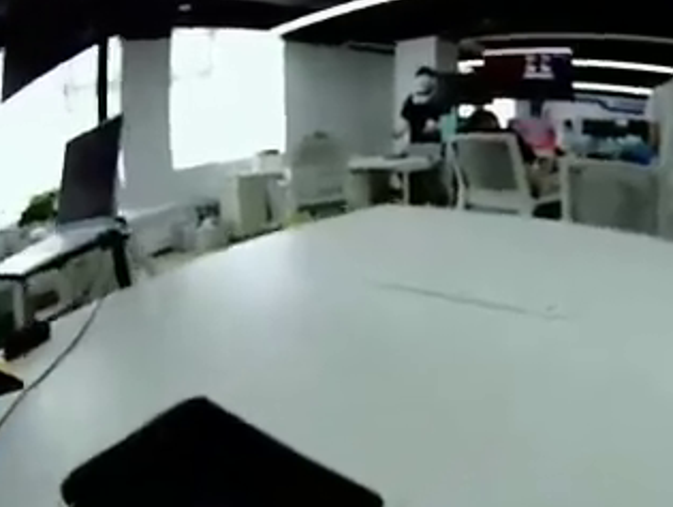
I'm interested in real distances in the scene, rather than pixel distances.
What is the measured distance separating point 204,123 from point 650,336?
17.281ft

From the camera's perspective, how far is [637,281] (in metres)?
0.593

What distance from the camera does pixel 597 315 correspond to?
0.474 m

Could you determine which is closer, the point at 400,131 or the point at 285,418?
the point at 285,418

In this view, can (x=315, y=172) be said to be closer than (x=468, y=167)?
No

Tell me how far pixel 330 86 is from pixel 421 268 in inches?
233.45

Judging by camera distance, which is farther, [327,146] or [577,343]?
[327,146]

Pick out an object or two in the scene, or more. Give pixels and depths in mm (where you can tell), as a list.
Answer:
- mirror (218,501)
- white worktop (648,398): 296 mm

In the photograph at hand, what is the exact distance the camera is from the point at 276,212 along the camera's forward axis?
4566 millimetres

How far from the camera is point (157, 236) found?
463.5cm

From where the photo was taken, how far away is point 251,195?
4554mm

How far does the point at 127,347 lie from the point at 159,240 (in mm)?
4436

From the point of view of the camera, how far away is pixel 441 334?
1.518 ft

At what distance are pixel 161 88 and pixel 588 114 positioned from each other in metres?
4.977

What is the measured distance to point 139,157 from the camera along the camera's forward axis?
4.590 m

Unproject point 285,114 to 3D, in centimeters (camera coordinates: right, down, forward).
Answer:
(-73.8, -181.9, 572.9)

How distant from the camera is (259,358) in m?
0.458

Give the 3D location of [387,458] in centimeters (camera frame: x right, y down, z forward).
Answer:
(3.1, 13.6, 27.8)
